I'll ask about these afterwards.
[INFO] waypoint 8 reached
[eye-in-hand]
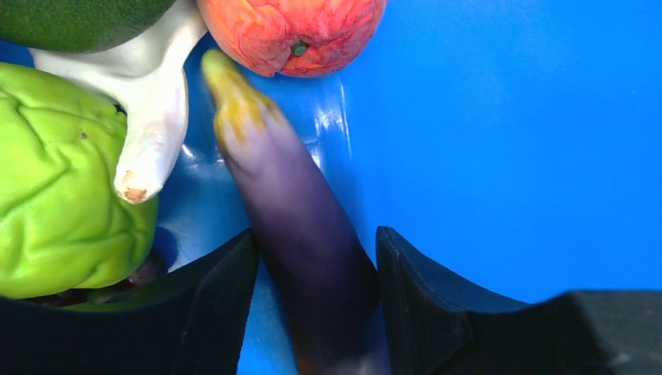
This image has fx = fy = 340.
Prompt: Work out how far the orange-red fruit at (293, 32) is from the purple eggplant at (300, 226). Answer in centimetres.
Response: 6.3 cm.

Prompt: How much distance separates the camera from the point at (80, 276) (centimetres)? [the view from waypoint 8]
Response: 9.3 cm.

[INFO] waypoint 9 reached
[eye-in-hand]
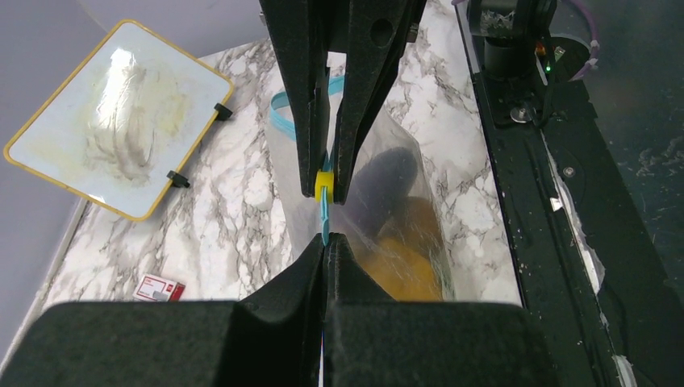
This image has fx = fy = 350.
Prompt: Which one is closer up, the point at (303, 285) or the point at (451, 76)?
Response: The point at (303, 285).

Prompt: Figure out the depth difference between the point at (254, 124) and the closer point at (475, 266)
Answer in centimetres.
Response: 23.2 cm.

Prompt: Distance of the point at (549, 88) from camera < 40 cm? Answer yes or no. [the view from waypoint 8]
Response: Yes.

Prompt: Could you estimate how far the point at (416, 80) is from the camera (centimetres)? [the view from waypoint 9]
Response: 54.3 cm.

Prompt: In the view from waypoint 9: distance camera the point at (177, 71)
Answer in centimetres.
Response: 60.8 cm.

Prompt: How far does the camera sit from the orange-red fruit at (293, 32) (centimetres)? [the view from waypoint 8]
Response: 10.0 cm.

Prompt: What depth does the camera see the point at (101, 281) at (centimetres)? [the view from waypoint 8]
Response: 10.2 cm.

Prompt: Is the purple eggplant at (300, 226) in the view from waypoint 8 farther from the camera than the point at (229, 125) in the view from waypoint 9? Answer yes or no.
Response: No.

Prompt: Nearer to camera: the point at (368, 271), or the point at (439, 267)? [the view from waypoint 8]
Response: The point at (439, 267).

